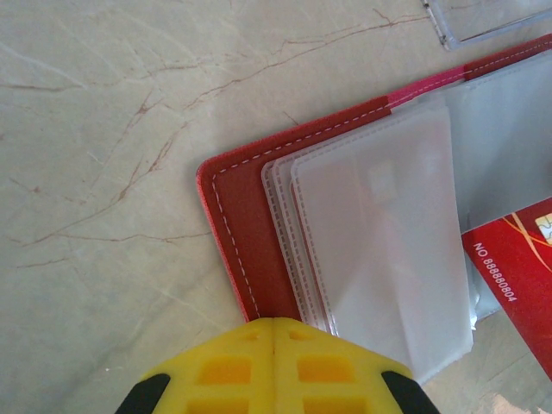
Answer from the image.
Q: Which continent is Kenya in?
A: Kenya is in Africa.
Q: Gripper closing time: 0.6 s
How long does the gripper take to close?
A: 0.6 s
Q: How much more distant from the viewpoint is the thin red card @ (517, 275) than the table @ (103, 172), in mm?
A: 42
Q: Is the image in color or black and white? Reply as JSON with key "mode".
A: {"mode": "color"}
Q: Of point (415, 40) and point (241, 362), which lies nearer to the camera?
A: point (241, 362)
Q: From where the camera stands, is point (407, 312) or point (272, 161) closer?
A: point (272, 161)
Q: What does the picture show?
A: A yellow gripper is next to an open red card holder with clear plastic sleeves and a red chip card, on a veined, marble-like surface.
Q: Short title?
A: Red card holder on marble-like surface
